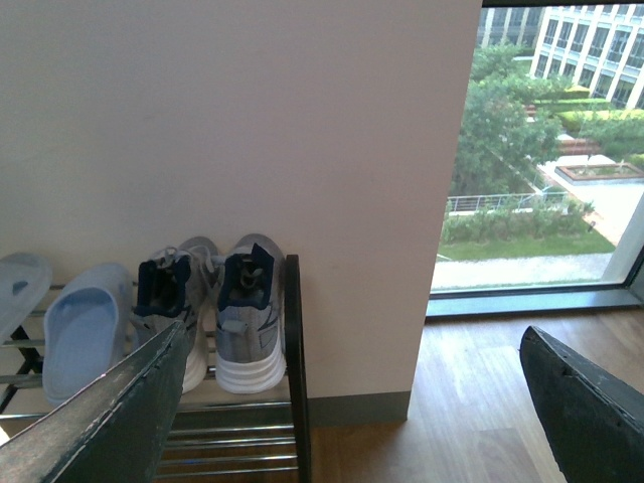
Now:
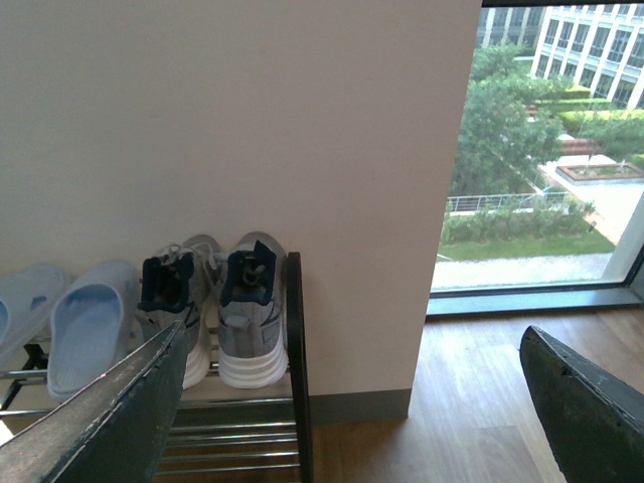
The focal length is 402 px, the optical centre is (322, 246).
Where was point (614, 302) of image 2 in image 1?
[614, 303]
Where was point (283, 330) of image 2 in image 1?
[281, 334]
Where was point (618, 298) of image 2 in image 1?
[618, 299]
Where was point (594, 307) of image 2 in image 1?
[594, 308]
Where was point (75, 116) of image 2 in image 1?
[70, 117]
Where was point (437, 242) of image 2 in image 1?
[436, 242]
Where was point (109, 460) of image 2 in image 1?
on the gripper
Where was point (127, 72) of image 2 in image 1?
[122, 73]
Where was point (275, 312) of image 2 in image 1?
[272, 316]
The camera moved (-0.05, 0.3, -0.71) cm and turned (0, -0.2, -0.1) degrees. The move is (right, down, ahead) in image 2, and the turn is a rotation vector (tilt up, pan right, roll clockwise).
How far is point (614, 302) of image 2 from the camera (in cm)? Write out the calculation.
Match in image 1: (614, 303)
Lens distortion: small
Corrected for the turn = (614, 303) rotated by (0, 0.2, 0.1) degrees = (616, 304)
Parallax in x = 616 − 614 = 2 px, too small to triangulate
Depth ≈ 128.8 cm
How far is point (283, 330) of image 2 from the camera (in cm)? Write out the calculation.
Match in image 1: (281, 334)
Lens distortion: small
Corrected for the turn = (281, 334) rotated by (0, 0.2, 0.1) degrees = (282, 334)
Parallax in y = 334 − 330 = 4 px, too small to triangulate
Depth ≈ 51.0 cm
